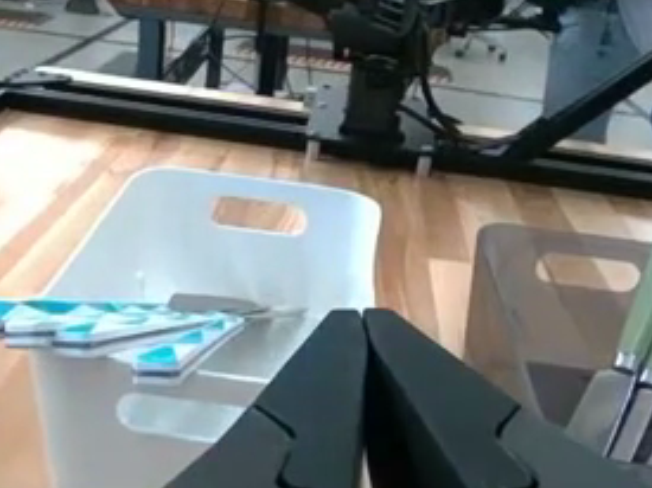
Is pixel (119, 174) located more distant from the camera compared to pixel (340, 387)? Answer: yes
depth from camera for pixel (167, 60) Answer: 198.8 cm
Give an estimate of the distance between pixel (397, 1) and pixel (167, 60). Answer: 151.9 cm
How much is the distance from pixel (340, 387) to pixel (619, 479)? Answer: 2.8 cm
Is it the case that pixel (380, 48) is closer to the camera than pixel (344, 273)? Answer: no
Checking: how far is pixel (619, 479) from my camera right now? Answer: 6.2 cm
What distance is pixel (397, 1) from the camera at? Answer: 57.5 cm
What is the true 3D distance from pixel (380, 48) to pixel (344, 273)? Answer: 29.3 cm
